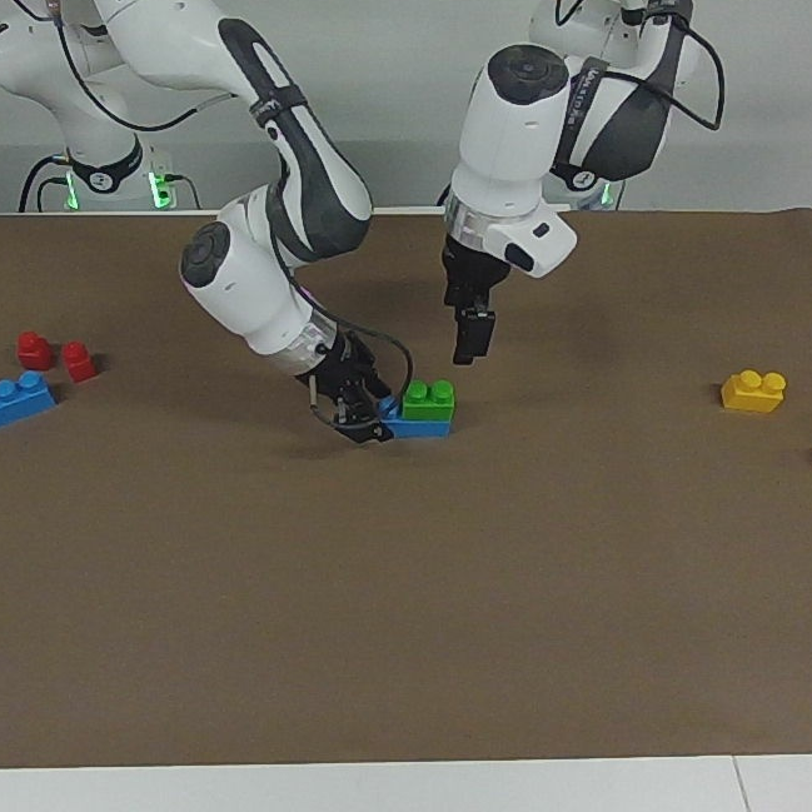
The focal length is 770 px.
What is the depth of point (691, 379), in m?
1.067
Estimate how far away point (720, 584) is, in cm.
89.6
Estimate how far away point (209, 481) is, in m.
0.965
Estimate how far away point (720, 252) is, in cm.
120.7
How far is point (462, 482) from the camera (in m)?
0.971
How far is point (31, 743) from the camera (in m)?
0.790
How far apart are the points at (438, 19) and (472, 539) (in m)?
1.198
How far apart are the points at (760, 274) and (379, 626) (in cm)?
80.5
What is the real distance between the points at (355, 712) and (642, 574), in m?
0.370
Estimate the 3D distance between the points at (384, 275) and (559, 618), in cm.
54.9
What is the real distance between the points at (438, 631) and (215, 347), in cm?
48.8
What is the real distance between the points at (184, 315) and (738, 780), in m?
0.872
